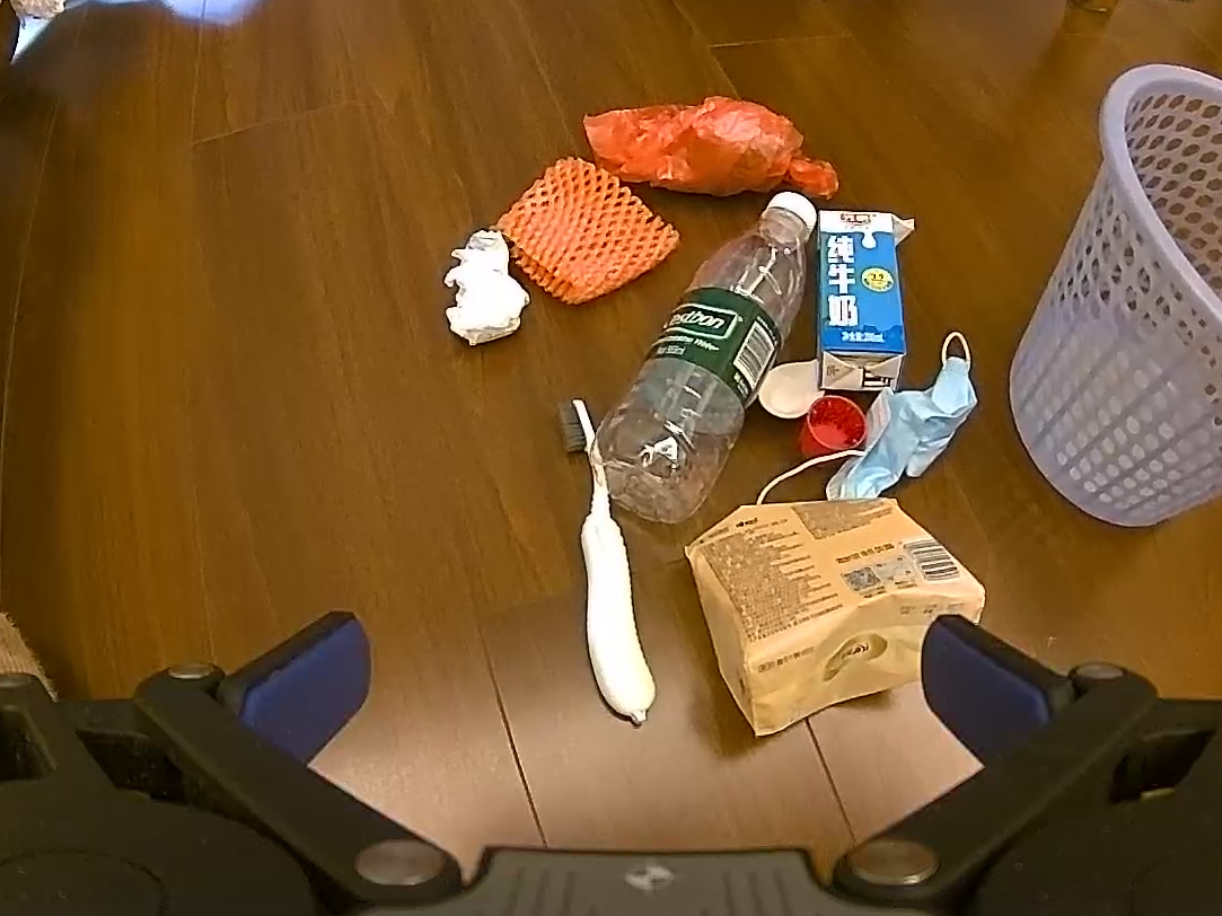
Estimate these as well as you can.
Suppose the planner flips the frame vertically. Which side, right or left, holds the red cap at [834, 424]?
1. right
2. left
1

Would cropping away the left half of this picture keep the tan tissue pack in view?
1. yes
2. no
1

